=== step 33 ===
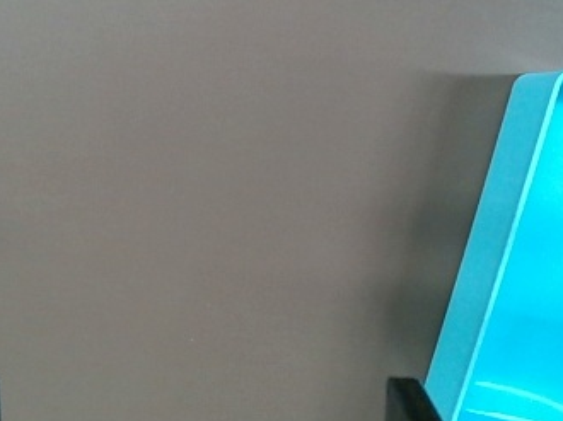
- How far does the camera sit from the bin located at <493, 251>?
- 48.5 centimetres
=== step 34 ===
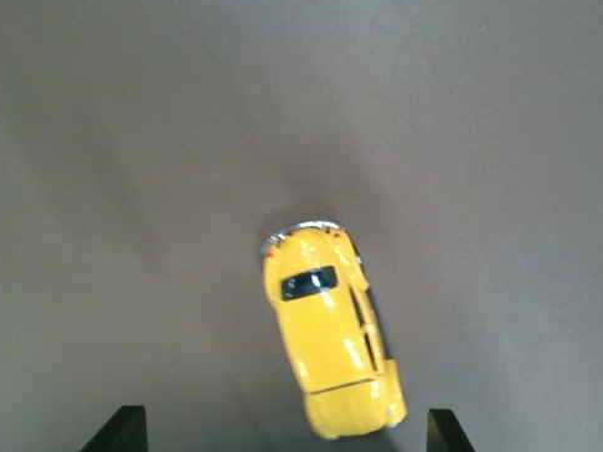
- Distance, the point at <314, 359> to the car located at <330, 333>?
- 1.4 centimetres
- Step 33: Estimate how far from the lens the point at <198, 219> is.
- 56.6 centimetres
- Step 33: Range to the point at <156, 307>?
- 58.6 centimetres
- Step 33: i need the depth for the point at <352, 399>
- 61.2 centimetres
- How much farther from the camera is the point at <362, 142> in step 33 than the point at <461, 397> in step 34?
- 31.0 centimetres
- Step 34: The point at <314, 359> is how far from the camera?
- 21.1 centimetres
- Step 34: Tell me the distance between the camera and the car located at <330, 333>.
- 20.8 centimetres
